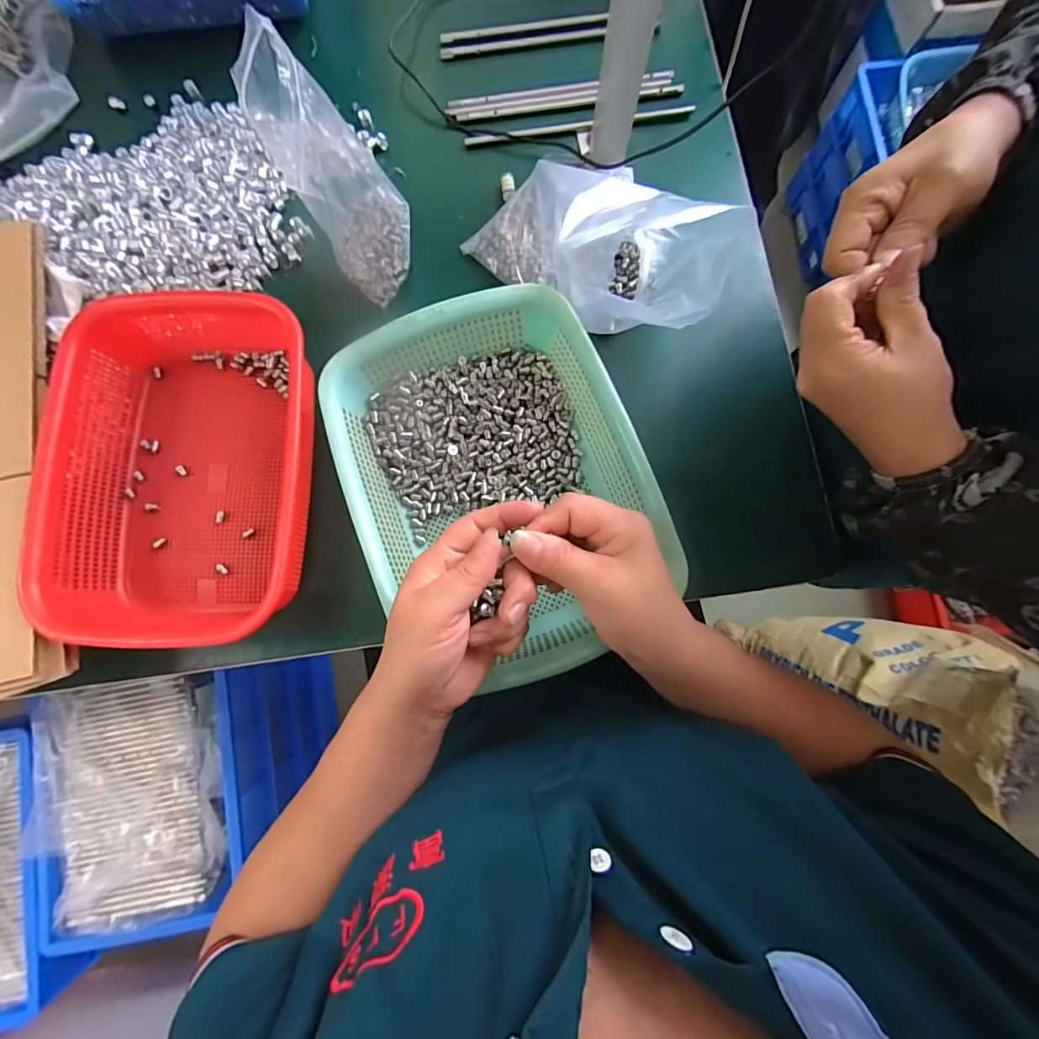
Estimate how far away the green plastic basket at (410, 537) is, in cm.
39.9
